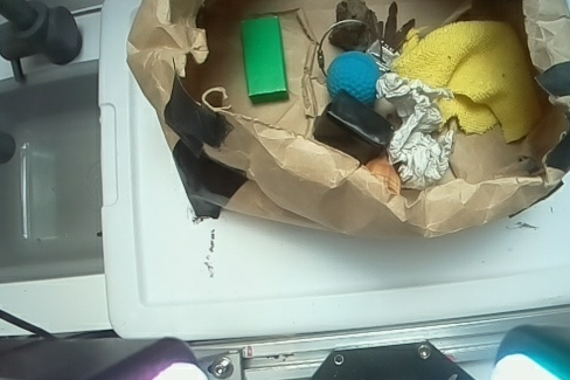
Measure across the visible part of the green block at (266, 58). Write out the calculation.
Physical size ≈ 3.2 cm
Opposite edges: (244, 61), (284, 57)
Apparent size = √((284 − 244)² + (61 − 57)²) = 40 px
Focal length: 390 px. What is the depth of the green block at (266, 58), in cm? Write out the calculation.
Depth = focal length × physical size / apparent size = 390 × 3.2 / 40 = 31.2 cm
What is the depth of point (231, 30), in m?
0.309
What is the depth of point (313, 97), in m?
0.303
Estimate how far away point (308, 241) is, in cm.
29.9
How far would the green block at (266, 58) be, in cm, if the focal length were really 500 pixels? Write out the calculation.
Depth = focal length × physical size / apparent size = 500 × 3.2 / 40 = 40.0 cm
